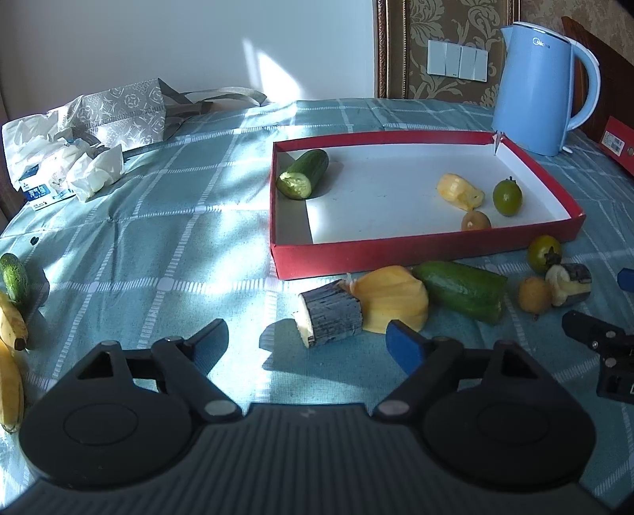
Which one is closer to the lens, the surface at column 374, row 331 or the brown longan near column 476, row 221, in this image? surface at column 374, row 331
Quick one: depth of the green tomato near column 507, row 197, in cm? 23.9
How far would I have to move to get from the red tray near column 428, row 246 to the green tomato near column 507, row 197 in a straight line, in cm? 12.6
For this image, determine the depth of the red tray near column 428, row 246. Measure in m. 0.202
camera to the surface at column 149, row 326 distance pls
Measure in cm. 19.0
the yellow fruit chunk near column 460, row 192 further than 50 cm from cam No.
